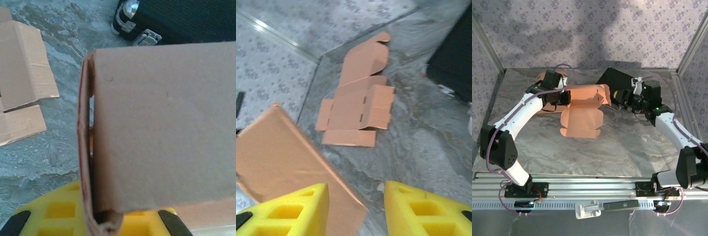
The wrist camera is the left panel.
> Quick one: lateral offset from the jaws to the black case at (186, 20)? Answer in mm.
126 millimeters to the right
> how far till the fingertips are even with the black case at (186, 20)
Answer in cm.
22.4 centimeters
